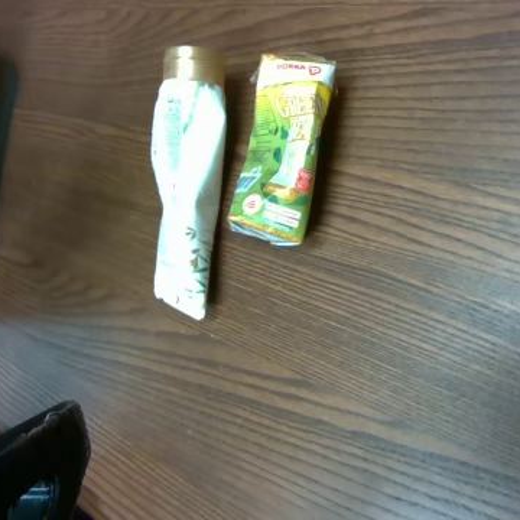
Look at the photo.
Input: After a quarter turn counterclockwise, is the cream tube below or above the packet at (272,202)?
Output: below
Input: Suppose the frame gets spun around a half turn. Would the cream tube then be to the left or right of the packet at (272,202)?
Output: right
